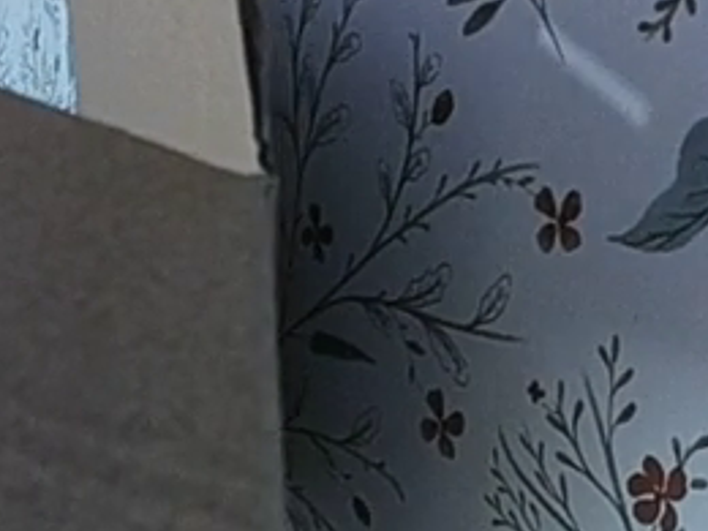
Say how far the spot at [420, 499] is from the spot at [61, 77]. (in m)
Around 0.306 m

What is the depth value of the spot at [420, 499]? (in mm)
Around 200 mm

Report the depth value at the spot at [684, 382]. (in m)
Around 0.138 m

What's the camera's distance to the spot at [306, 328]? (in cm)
Around 23.8 cm

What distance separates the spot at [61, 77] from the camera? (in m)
Around 0.423 m

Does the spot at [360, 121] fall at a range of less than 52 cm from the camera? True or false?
True

